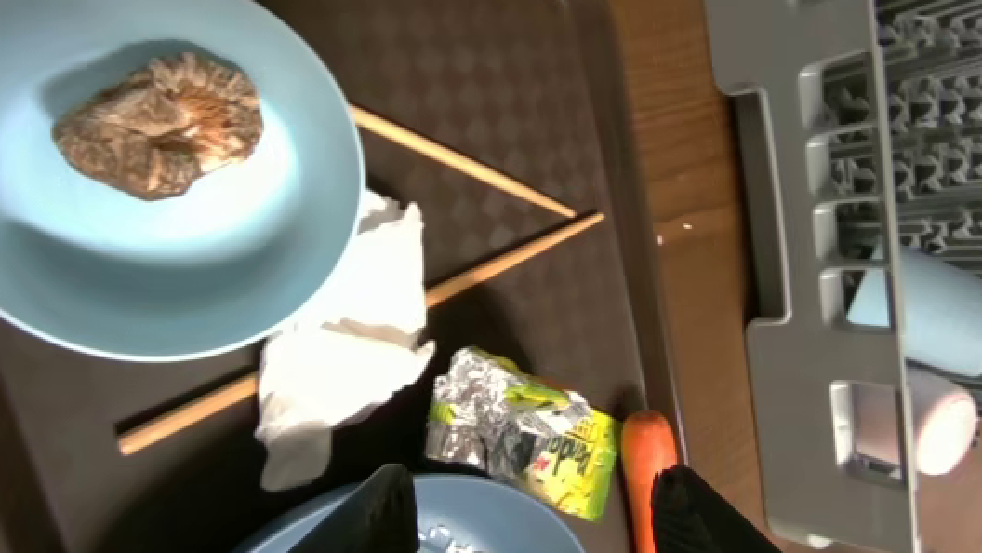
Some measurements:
<question>Alignment check: must the large blue bowl at pixel 155,282 move left or right in the picture to be in line with the fixed gripper?</question>
<answer>right</answer>
<question>For the large blue bowl at pixel 155,282, the stationary target, which direction must the carrot at pixel 648,434 be moved horizontally in the image?</question>
<answer>left</answer>
<question>Relative to the brown tray at pixel 462,38, is the carrot at pixel 648,434 on the left or the right in the image?</question>
<answer>right</answer>
